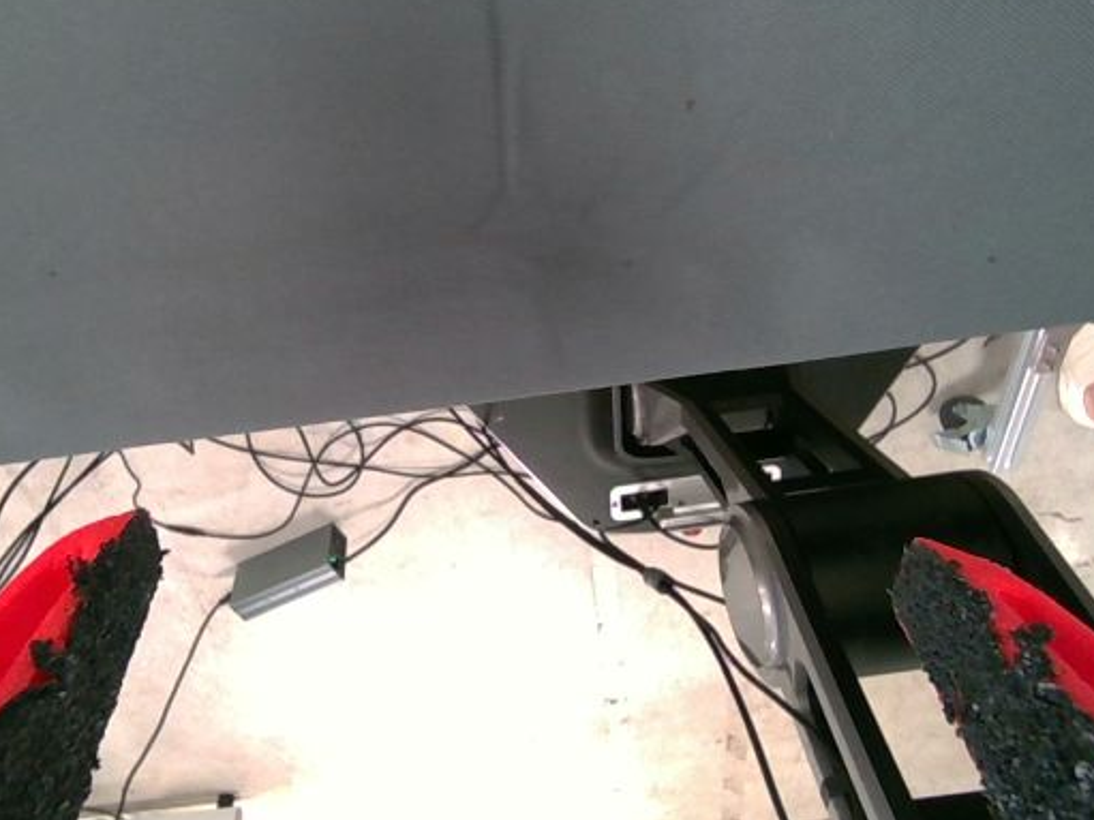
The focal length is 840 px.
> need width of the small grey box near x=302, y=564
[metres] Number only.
0.09
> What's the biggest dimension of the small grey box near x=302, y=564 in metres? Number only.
0.21
